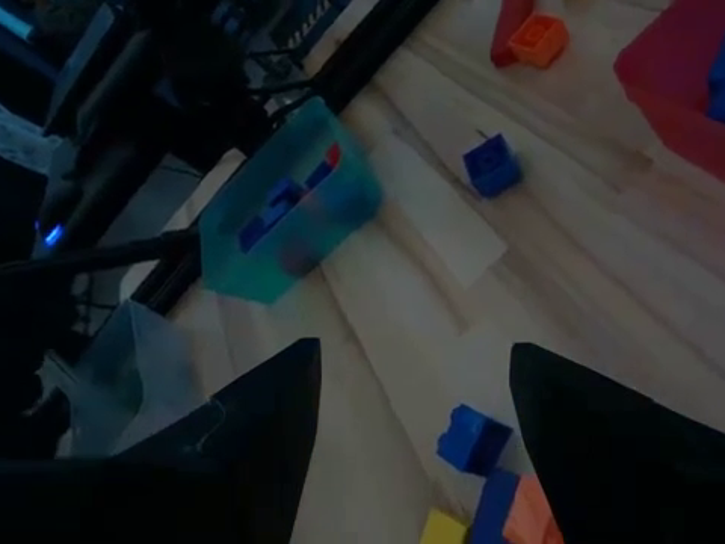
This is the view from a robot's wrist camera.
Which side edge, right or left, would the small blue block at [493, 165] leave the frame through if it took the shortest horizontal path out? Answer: right
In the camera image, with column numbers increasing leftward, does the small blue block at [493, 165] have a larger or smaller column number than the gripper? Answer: smaller
